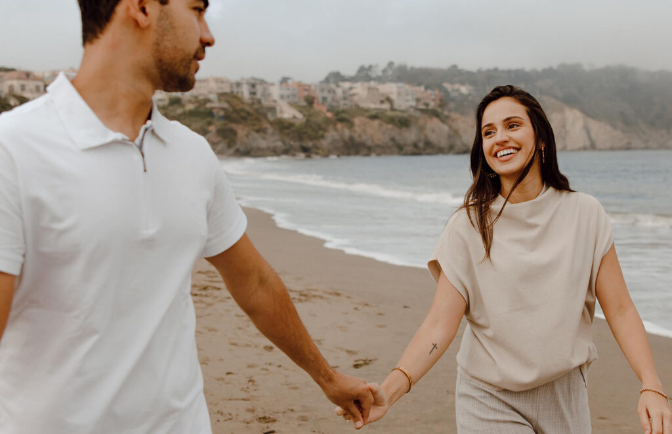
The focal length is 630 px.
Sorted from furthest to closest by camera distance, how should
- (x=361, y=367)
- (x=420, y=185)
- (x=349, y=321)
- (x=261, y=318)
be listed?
1. (x=420, y=185)
2. (x=349, y=321)
3. (x=361, y=367)
4. (x=261, y=318)

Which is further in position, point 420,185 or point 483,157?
point 420,185

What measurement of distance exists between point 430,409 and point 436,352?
1972 mm

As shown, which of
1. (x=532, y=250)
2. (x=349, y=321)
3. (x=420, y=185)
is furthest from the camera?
(x=420, y=185)

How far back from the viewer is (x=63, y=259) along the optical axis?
134 centimetres

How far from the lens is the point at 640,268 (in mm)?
9258

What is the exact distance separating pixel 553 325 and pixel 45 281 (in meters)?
1.82

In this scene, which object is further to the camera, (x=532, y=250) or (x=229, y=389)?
(x=229, y=389)

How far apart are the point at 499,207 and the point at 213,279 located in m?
6.24

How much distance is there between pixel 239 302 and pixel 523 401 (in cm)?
117

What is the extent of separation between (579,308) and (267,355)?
11.4 feet

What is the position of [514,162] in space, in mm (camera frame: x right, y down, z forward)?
(753, -230, 2662)

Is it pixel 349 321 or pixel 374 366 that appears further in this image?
pixel 349 321

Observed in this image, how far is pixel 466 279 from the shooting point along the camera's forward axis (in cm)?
258

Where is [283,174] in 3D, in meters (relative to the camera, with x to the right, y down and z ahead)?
(-3.88, -3.08, 46.25)

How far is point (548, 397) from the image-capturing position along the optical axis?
241 cm

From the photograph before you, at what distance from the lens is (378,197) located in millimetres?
24391

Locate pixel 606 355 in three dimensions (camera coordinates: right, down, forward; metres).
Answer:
(2.39, 1.23, 5.57)

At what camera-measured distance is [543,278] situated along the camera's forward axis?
8.12 feet

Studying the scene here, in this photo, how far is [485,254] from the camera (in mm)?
2551

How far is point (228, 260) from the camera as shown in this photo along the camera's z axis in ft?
6.43

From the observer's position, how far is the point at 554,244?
8.23ft

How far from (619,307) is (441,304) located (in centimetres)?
70
